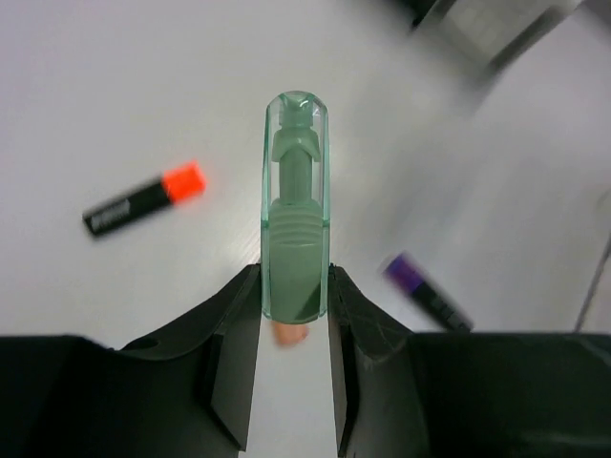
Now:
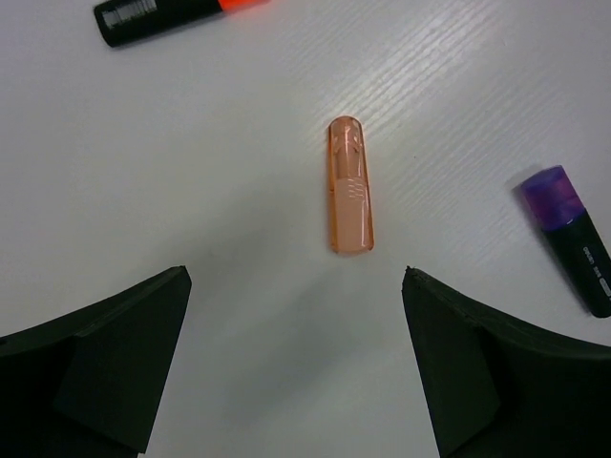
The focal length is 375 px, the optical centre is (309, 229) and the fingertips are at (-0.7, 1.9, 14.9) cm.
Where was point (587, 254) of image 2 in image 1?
[435, 305]
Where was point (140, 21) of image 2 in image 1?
[117, 221]
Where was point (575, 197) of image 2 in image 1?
[417, 268]
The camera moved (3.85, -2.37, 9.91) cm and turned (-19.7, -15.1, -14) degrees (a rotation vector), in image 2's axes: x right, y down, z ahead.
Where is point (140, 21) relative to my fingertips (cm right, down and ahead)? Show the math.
Same point in image 1: (117, 221)
Lens distortion: small
Corrected for the turn = (117, 221) rotated by (19.7, 15.1, 14) degrees = (241, 58)
Parallax in x = 241 − 140 = 101 px
Pixels from centre = 241 − 309 = -68 px
Depth = (focal length × move right − pixels from centre × move ahead) ÷ parallax = (375 × 3.85 − (-68) × 9.91) ÷ 101 = (1443.75 − (-673.88)) ÷ 101 = 2117.63 ÷ 101 = 21.0 cm
Right of the camera = (x − centre x) × depth ÷ focal length = (140 − 309) × 21.0 ÷ 375 = -9.5 cm
Down from the camera = (y − centre y) × depth ÷ focal length = (21 − 229) × 21.0 ÷ 375 = -11.6 cm
From the fingertips = (right, down, depth) − fingertips = (-9.5, -11.6, 21.0) − (-0.7, 1.9, 14.9) = (-8.8, -13.5, 6.1) cm
Between the fingers? no
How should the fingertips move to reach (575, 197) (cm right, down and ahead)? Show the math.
Same point in image 1: (417, 268)
Lens distortion: small, but the shift is too small to rely on once the turn is undone
Estimated depth ≈ 22.5 cm
Right of the camera ≈ 16.2 cm
Down from the camera ≈ -2.0 cm
From the fingertips = (right, down, depth) − fingertips = (16.2, -2.0, 22.5) − (-0.7, 1.9, 14.9) = (16.9, -3.9, 7.6) cm
Between the fingers? no
